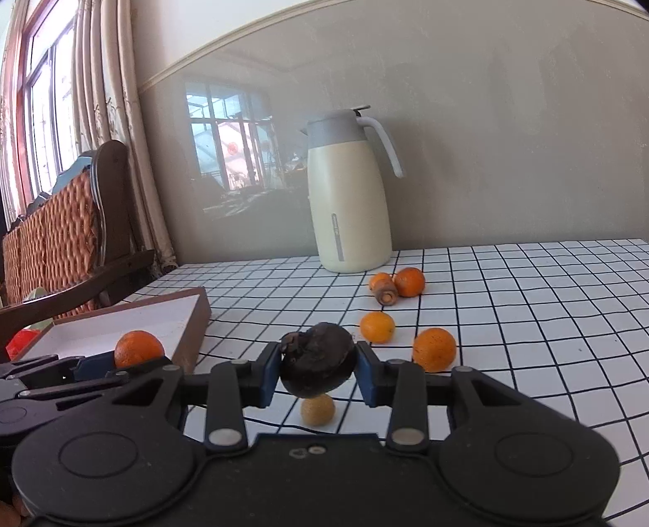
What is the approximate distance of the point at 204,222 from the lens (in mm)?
771

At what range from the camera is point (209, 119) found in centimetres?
67.2

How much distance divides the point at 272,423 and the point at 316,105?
579 mm

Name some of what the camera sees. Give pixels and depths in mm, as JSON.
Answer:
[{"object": "carrot stub", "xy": [387, 293], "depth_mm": 386}, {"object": "box", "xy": [117, 326], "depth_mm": 429}, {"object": "small yellow fruit", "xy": [318, 410], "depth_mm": 216}, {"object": "checked tablecloth", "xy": [533, 309], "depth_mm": 306}]

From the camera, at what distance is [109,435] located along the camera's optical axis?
1.80 inches

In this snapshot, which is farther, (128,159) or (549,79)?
(128,159)

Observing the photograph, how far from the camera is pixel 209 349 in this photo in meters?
0.358

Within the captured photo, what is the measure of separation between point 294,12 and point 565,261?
0.727m

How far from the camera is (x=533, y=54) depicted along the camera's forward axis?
0.396 metres

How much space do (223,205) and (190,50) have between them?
456mm

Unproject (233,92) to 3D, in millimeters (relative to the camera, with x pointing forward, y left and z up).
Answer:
(628, 211, 405)

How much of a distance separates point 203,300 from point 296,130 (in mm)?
403

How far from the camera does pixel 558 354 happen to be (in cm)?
22.4

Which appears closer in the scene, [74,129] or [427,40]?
[427,40]

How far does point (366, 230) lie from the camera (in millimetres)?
502

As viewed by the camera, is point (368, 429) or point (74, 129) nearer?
point (368, 429)

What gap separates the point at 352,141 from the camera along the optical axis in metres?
0.471

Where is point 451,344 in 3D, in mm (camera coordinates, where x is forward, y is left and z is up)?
(243, -108, -68)
